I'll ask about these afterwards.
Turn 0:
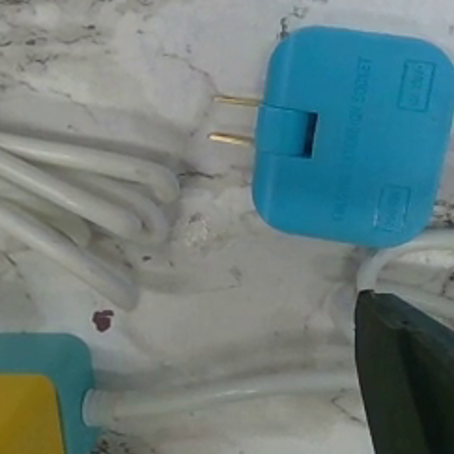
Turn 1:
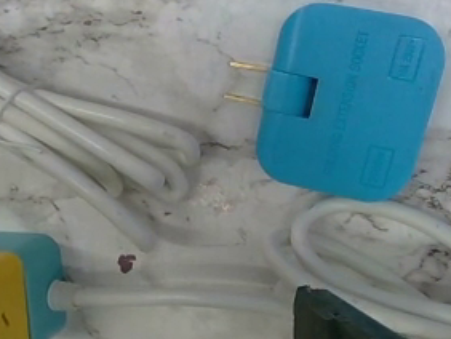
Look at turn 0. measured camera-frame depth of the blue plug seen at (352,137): 8.8 in
